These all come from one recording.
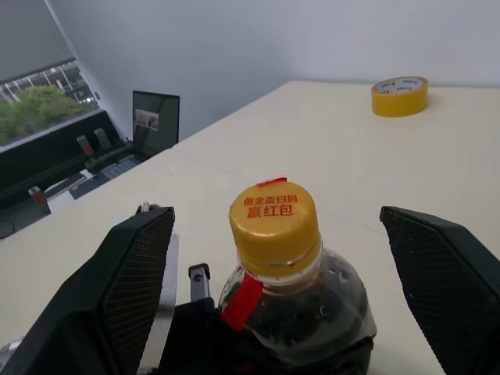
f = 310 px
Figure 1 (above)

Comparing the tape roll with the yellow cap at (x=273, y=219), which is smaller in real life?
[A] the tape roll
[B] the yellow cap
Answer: [B] the yellow cap
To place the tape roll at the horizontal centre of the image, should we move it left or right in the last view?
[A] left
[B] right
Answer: [A] left
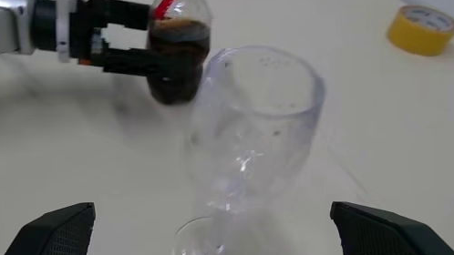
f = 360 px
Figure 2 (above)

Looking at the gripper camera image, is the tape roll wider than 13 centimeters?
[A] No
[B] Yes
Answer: [A] No
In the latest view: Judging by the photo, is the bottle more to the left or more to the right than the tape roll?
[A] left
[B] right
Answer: [A] left
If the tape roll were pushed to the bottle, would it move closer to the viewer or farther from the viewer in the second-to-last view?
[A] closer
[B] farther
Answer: [A] closer
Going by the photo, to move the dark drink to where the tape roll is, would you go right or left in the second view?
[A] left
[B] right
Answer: [B] right
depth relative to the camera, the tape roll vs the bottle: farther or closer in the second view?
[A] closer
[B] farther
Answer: [B] farther
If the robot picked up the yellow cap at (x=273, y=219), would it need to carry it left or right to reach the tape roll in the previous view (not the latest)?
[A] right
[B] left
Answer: [A] right
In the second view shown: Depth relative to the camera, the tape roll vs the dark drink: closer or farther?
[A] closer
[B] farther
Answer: [B] farther
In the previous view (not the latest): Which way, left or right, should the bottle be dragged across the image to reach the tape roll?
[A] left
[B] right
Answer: [B] right
